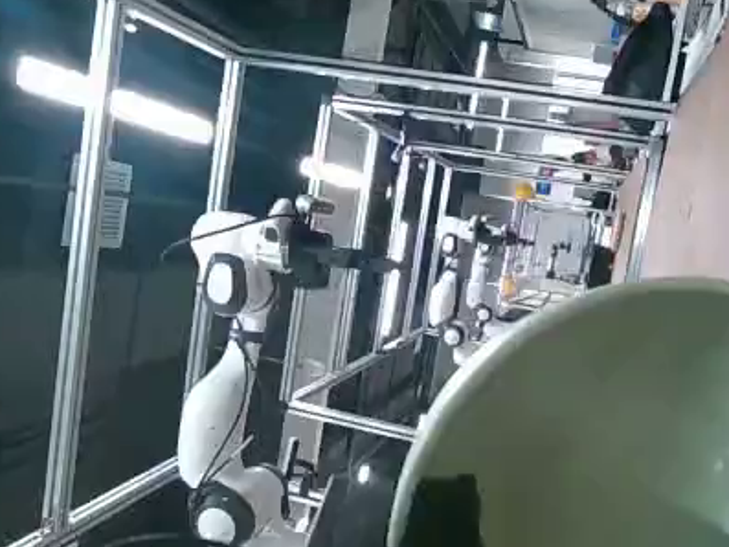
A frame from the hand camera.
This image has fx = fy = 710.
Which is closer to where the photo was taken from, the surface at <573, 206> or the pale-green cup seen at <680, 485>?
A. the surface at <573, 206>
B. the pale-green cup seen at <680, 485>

B

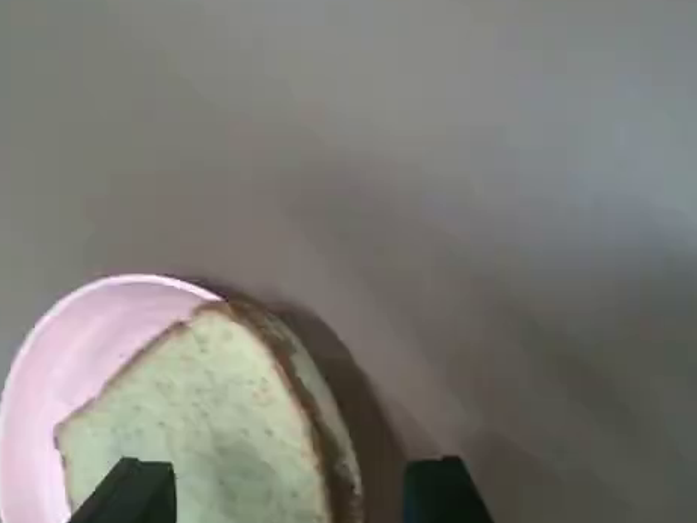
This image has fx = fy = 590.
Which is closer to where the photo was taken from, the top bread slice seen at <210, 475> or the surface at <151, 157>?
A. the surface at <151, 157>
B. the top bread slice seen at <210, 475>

B

